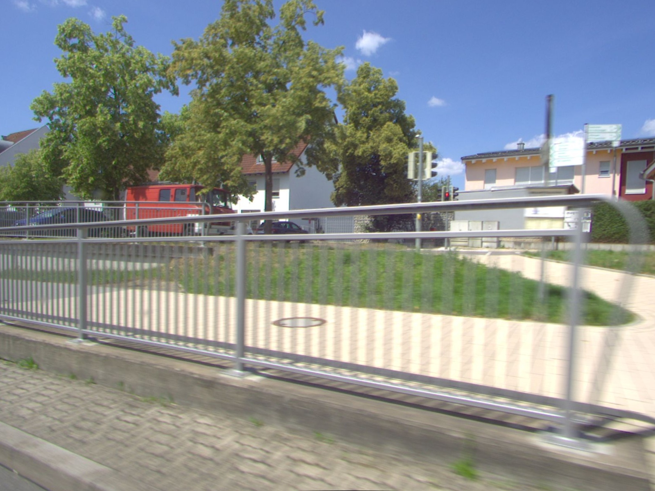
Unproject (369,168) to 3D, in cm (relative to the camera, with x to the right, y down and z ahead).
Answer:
(242, -424, 2316)

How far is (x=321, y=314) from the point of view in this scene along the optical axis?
20.1 feet

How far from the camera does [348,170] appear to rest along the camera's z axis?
71.2ft

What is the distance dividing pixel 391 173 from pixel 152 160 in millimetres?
11911

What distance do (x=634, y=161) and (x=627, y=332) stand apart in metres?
26.4

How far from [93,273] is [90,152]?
50.0 ft

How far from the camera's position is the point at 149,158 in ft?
64.6

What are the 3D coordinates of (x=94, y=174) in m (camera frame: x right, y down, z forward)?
(-9.90, -2.92, 17.72)

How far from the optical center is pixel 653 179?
24303 mm

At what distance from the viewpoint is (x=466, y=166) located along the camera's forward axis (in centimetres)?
3136

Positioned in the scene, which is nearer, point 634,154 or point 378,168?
point 378,168

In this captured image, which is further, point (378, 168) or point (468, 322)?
point (378, 168)

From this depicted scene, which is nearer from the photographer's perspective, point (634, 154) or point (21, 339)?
point (21, 339)

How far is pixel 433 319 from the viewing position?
18.7 ft

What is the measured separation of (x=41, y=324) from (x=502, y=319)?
19.9 feet

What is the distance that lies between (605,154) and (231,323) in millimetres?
28777

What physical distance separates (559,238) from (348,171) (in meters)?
20.0

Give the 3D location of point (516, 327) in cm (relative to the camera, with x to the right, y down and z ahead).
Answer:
(248, 103, 514)

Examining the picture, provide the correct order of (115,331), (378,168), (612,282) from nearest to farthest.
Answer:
(115,331) → (612,282) → (378,168)

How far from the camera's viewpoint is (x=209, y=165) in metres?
14.0

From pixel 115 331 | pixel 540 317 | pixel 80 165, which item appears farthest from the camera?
pixel 80 165

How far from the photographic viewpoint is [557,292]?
6244 millimetres

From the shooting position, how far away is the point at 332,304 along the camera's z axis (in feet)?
23.5
